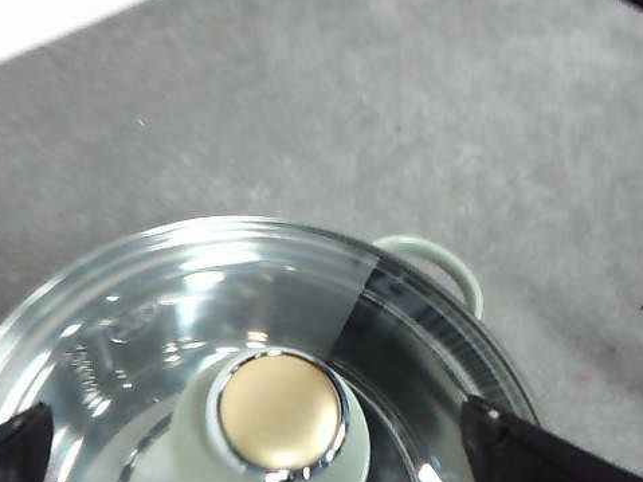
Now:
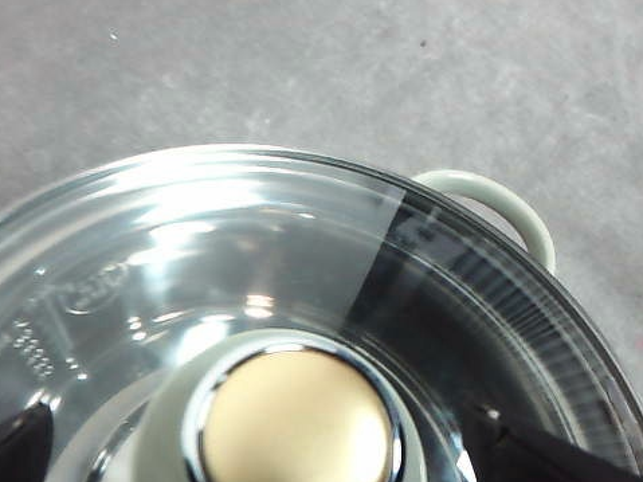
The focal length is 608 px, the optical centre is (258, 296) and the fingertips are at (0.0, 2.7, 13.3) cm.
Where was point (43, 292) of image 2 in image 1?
[98, 323]
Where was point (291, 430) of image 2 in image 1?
[276, 403]
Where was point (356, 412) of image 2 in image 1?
[318, 394]
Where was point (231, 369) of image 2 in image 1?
[239, 364]
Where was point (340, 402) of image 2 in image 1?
[307, 387]
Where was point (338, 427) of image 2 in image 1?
[306, 402]
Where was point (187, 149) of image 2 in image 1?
[205, 220]
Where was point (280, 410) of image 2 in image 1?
[269, 391]
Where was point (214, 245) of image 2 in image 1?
[224, 290]
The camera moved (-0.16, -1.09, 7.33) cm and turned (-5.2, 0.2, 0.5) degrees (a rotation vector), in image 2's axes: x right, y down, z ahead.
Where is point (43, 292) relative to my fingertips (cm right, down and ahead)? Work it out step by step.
In image 1: (98, 323)
Lens distortion: small
With the camera's turn undone = (98, 323) rotated by (5.2, -0.2, -0.5) degrees = (96, 269)
Disparity in x = 96 − 43 = 53 px
Pixels from centre = 96 − 258 = -162 px
Depth = (focal length × move right − pixels from centre × move ahead) ÷ disparity = (608 × (-0.16) − (-162) × 7.33) ÷ 53 = (-97.28 − (-1187.46)) ÷ 53 = 1090.18 ÷ 53 = 20.6 cm
Right of the camera = (x − centre x) × depth ÷ focal length = (43 − 258) × 20.6 ÷ 608 = -7.3 cm
Down from the camera = (y − centre y) × depth ÷ focal length = (292 − 296) × 20.6 ÷ 608 = -0.1 cm
Offset = (right, down, depth) − fingertips = (-7.3, -0.1, 20.6) − (0.0, 2.7, 13.3) = (-7.3, -2.8, 7.3) cm
Would the fingertips close on that exact spot? no
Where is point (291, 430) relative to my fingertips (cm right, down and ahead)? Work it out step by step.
In image 1: (276, 403)
Lens distortion: small
With the camera's turn undone = (276, 403) rotated by (5.2, -0.2, -0.5) degrees = (274, 347)
Disparity in y = 347 − 430 = -83 px
Pixels from centre = 347 − 296 = 51 px
Depth = (focal length × move down − pixels from centre × move ahead) ÷ disparity = (608 × (-1.09) − 51 × 7.33) ÷ (-83) = (-662.72 − 373.83) ÷ (-83) = -1036.55 ÷ (-83) = 12.5 cm
Right of the camera = (x − centre x) × depth ÷ focal length = (291 − 258) × 12.5 ÷ 608 = 0.7 cm
Down from the camera = (y − centre y) × depth ÷ focal length = (430 − 296) × 12.5 ÷ 608 = 2.8 cm
Offset = (right, down, depth) − fingertips = (0.7, 2.8, 12.5) − (0.0, 2.7, 13.3) = (0.7, 0.1, -0.8) cm
Would the fingertips close on that exact spot? yes
